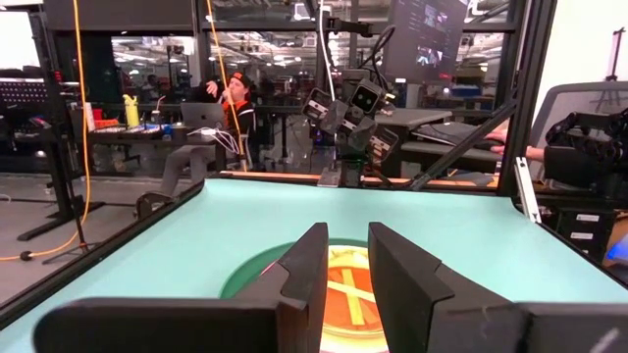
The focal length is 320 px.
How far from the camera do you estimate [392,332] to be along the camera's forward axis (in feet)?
0.263

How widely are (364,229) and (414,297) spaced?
0.502m

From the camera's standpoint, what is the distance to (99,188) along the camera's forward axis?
319.0 cm

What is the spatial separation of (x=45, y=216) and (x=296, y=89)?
258.1 cm

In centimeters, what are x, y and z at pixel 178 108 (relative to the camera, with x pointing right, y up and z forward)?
(-111.3, 57.2, 253.5)

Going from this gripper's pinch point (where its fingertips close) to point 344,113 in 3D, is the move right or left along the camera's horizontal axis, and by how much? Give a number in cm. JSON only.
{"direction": "right", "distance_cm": 3.9}

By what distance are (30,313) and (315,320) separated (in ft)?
1.406

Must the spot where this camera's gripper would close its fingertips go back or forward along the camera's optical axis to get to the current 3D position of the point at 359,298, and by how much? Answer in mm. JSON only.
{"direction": "forward", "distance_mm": 240}

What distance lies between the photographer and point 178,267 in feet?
1.430

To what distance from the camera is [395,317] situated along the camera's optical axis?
78 mm

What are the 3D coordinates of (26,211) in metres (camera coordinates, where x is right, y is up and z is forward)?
(-2.431, -0.265, 2.627)

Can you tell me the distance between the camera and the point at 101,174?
3.498 meters

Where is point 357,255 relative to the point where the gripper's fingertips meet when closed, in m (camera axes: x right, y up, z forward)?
(0.043, -0.080, 0.306)

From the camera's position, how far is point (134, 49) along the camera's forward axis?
325.7 cm

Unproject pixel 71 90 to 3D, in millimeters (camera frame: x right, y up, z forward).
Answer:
(-1516, 549, 1939)

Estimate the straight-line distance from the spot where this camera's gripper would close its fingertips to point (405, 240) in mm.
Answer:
25

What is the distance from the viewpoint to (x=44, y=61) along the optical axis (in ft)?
9.064

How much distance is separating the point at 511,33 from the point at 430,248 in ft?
11.686

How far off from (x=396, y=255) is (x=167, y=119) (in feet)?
8.999

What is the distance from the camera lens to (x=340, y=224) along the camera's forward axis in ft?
1.923

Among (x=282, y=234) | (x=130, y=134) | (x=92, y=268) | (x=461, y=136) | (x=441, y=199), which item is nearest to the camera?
(x=92, y=268)

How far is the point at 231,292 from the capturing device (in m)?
0.338

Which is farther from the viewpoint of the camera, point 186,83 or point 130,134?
point 186,83

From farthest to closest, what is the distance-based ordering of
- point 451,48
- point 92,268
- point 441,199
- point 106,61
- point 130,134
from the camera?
point 106,61, point 130,134, point 451,48, point 441,199, point 92,268

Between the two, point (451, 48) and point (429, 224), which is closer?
point (429, 224)

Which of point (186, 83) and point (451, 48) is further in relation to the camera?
point (186, 83)

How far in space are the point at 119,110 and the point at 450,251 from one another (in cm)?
301.0
